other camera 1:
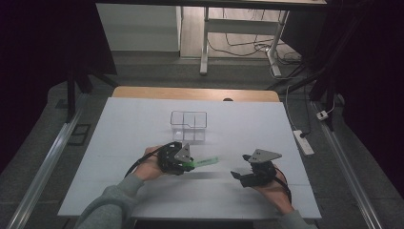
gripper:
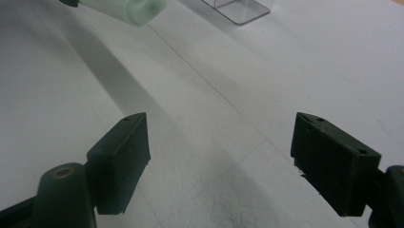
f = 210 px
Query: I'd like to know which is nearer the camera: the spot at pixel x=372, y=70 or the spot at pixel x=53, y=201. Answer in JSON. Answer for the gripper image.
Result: {"estimate": "spot at pixel x=53, y=201"}
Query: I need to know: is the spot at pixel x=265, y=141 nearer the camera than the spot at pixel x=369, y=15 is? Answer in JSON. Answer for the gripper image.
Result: {"estimate": true}
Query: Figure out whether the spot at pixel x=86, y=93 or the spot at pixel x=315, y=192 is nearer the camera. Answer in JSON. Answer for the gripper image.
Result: {"estimate": "spot at pixel x=315, y=192"}
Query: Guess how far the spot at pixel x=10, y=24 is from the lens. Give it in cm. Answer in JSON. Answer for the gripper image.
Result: {"estimate_cm": 21.8}
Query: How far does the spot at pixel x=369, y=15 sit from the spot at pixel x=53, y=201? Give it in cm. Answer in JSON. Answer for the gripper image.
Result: {"estimate_cm": 35.1}
